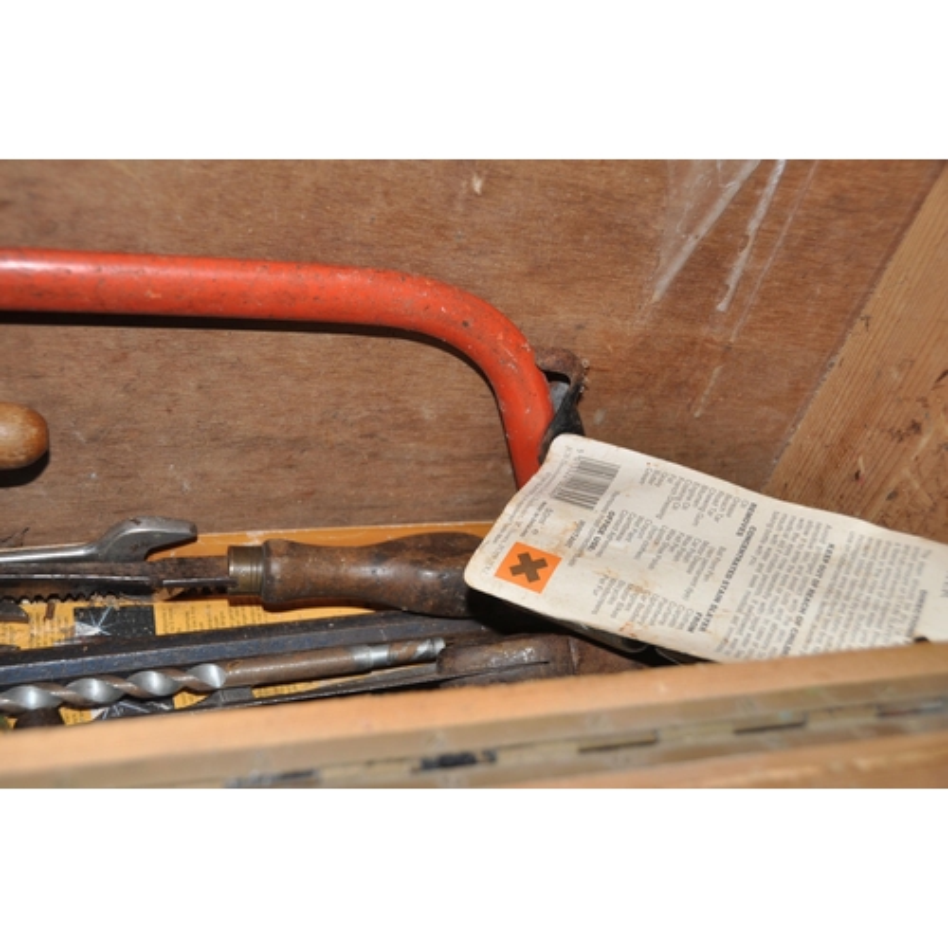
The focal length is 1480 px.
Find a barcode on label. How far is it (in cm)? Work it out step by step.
Location: (586, 482)
Endpoints: (558, 499), (617, 465)
Size in the image = sqrt((617 - 558)^2 + (499 - 465)^2) = 68 px
Real size: about 2.8 cm
Depth = focal length * real size / size in the image = 1480 * 2.8 / 68 = 60.9 cm
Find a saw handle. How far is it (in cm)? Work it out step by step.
Location: (361, 573)
Endpoints: (230, 571), (463, 573)
Size in the image = sqrt((463 - 230)^2 + (573 - 571)^2) = 233 px
Real size: about 9.5 cm
Depth = focal length * real size / size in the image = 1480 * 9.5 / 233 = 60.3 cm
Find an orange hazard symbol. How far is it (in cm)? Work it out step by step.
Location: (528, 567)
Endpoints: (497, 567), (562, 560)
Size in the image = sqrt((562 - 497)^2 + (567 - 560)^2) = 65 px
Real size: about 2.5 cm
Depth = focal length * real size / size in the image = 1480 * 2.5 / 65 = 56.9 cm
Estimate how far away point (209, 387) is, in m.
0.602
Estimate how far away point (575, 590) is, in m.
0.569
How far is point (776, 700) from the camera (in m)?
0.471
